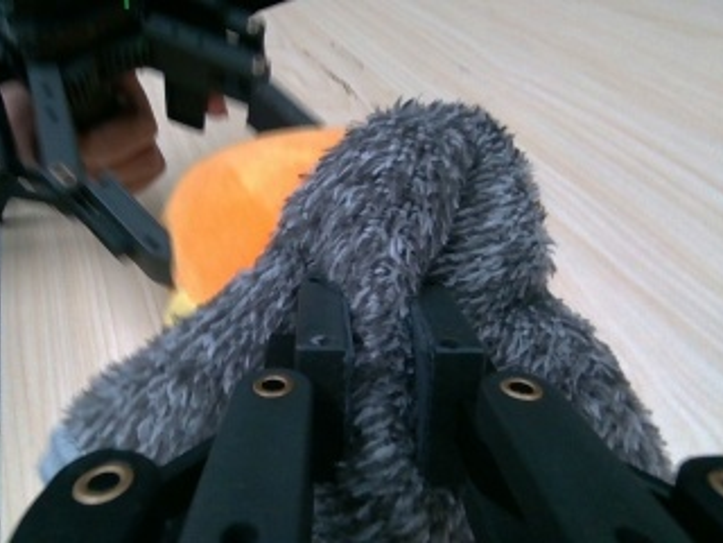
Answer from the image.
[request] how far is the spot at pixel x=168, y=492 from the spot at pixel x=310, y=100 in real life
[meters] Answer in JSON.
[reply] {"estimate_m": 0.346}
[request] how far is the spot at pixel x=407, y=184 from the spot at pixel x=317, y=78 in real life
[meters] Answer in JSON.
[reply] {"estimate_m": 0.333}
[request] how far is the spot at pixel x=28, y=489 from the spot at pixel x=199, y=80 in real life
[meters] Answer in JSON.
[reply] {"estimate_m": 0.181}
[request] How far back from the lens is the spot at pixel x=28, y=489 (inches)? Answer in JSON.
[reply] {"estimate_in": 7.5}
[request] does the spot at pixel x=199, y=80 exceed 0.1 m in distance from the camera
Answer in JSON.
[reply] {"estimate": true}
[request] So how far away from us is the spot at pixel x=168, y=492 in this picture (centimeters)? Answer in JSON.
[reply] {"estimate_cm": 6.0}
